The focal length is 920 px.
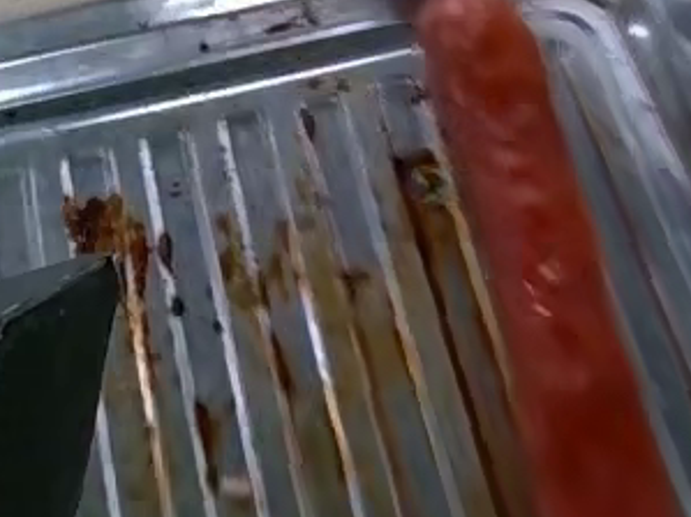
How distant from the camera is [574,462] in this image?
0.426ft

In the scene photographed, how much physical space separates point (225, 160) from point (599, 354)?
70mm

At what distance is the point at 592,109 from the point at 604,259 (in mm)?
28

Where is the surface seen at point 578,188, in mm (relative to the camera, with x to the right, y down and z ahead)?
(38, -12, 147)

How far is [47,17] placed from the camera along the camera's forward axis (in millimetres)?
160

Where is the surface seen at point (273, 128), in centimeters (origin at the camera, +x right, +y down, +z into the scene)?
(-1.2, -2.3, 16.1)

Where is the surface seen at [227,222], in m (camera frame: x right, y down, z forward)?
(-0.019, -0.006, 0.155)

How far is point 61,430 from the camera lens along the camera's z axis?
83 millimetres

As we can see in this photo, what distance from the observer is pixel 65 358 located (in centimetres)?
8.5

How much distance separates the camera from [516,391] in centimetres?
13.9

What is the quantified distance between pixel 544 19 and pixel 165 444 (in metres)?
0.098

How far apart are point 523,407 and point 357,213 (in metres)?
0.043

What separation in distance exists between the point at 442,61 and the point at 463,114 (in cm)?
1.1

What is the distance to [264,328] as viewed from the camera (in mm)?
149

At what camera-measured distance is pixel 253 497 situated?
140 mm

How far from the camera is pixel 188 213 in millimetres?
155

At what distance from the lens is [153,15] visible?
161 millimetres

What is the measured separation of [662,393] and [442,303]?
0.037 meters
